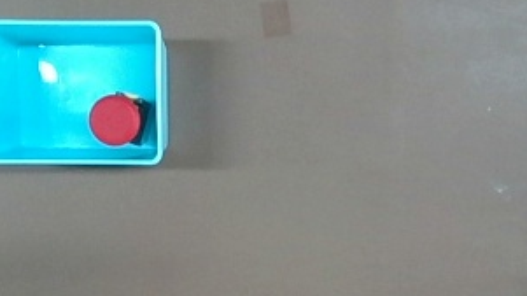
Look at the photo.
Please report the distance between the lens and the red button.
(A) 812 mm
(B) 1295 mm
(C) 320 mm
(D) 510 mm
(D) 510 mm
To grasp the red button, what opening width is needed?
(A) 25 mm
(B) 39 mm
(B) 39 mm
